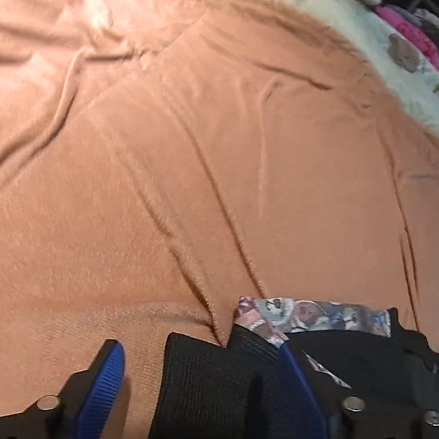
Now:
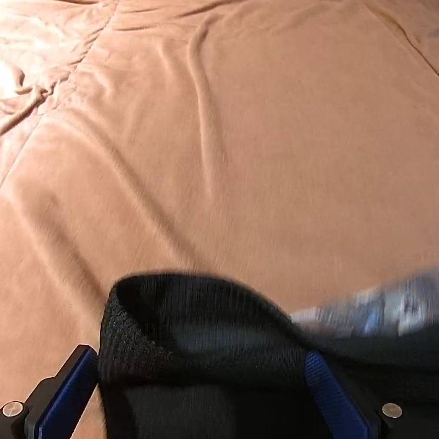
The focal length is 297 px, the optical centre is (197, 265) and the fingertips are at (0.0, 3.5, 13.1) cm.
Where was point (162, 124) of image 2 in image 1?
[235, 148]
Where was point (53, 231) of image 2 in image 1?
[148, 173]
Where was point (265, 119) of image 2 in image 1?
[297, 184]
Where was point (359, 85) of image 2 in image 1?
[353, 189]
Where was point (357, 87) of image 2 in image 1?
[351, 190]
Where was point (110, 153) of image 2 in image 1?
[195, 146]
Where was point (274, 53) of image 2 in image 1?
[311, 139]
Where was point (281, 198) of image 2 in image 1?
[298, 236]
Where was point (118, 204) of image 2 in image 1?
[201, 186]
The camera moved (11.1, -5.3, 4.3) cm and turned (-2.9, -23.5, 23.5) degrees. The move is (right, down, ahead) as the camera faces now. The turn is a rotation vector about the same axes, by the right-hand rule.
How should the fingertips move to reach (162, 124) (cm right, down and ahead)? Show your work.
Match in image 1: (235, 148)
Lens distortion: significant, but it mostly cancels in the depth
Corrected for the turn = (235, 148) rotated by (2.9, 23.5, -23.5) degrees = (308, 83)
Parallax in x = 308 - 162 = 146 px
Pixels from centre = 308 - 197 = 111 px
Depth = (focal length × move right - pixels from centre × move ahead) / parallax = (297 × 11.1 - 111 × 4.3) / 146 = (3296.7 - 477.3) / 146 = 2819.4 / 146 = 19.3 cm
Right of the camera ≈ -2.4 cm
Down from the camera ≈ -10.0 cm
From the fingertips = (right, down, depth) - fingertips = (-2.4, -10.0, 19.3) - (0.0, 3.5, 13.1) = (-2.4, -13.5, 6.2) cm
If I closed now, would that point be between the fingertips? no
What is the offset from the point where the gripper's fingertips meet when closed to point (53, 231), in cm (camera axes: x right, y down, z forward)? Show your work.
Match in image 1: (148, 173)
Lens distortion: significant, but it mostly cancels in the depth
Corrected for the turn = (148, 173) rotated by (2.9, 23.5, -23.5) degrees = (232, 160)
Parallax in x = 232 - 53 = 179 px
Pixels from centre = 232 - 197 = 35 px
Depth = (focal length × move right - pixels from centre × move ahead) / parallax = (297 × 11.1 - 35 × 4.3) / 179 = (3296.7 - 150.5) / 179 = 3146.2 / 179 = 17.6 cm
Right of the camera ≈ -9.4 cm
Down from the camera ≈ -2.2 cm
From the fingertips = (right, down, depth) - fingertips = (-9.4, -2.2, 17.6) - (0.0, 3.5, 13.1) = (-9.4, -5.7, 4.5) cm
If I closed now, would that point be between the fingertips? no
